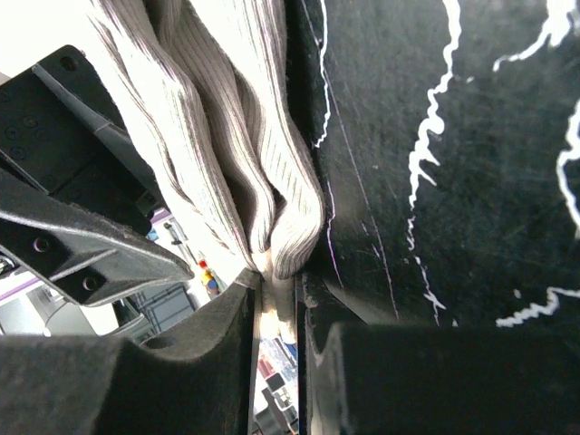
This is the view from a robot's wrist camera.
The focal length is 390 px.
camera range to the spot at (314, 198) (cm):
10
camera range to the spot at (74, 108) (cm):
20
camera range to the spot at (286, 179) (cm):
10
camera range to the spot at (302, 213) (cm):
11
